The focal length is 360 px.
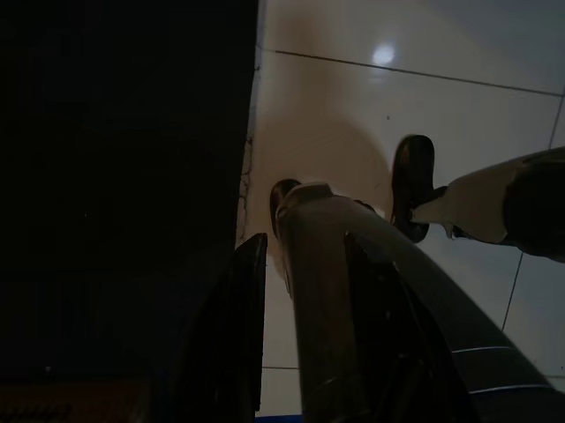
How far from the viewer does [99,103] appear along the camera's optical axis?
1.745 ft

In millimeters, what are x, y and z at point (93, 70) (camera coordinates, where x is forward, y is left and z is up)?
(522, 281, 204)

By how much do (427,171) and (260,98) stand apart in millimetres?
300

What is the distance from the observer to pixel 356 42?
56.6 centimetres

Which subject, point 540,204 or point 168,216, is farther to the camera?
point 168,216

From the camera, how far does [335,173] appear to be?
1.992ft

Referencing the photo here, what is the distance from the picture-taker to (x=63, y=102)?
52.6cm

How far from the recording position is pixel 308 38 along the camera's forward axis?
55.6 centimetres

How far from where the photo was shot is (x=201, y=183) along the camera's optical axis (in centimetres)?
57.4

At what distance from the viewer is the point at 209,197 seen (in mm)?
581

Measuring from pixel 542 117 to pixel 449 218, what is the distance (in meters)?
0.341

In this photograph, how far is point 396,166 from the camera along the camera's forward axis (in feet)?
2.005

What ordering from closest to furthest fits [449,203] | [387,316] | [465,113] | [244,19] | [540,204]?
[387,316], [540,204], [449,203], [244,19], [465,113]

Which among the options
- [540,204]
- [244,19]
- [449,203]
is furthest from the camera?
[244,19]

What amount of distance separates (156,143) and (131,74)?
0.343 feet

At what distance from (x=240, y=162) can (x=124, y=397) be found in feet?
1.482

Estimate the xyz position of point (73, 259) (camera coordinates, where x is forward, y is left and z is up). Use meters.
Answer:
(0.579, 0.342, -0.079)

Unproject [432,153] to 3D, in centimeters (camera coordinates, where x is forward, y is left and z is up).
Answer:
(60.3, -24.6, 9.6)

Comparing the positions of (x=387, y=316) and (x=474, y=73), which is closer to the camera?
(x=387, y=316)

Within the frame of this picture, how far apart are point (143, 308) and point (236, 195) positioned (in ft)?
0.826

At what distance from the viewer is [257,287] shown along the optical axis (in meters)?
0.089

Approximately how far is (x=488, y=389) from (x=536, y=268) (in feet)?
2.538

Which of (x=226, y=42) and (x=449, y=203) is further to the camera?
(x=226, y=42)
